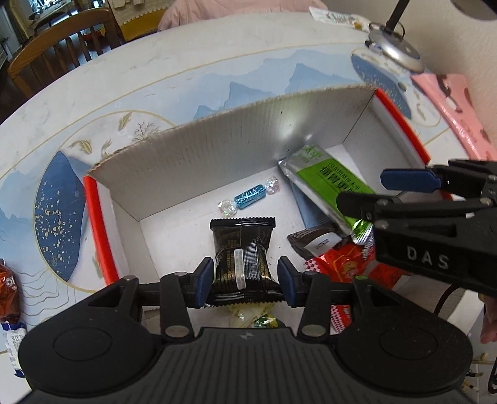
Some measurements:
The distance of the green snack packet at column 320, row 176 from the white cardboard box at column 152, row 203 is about 16.3 centimetres.
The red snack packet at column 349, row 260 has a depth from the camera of 17.8 centimetres.
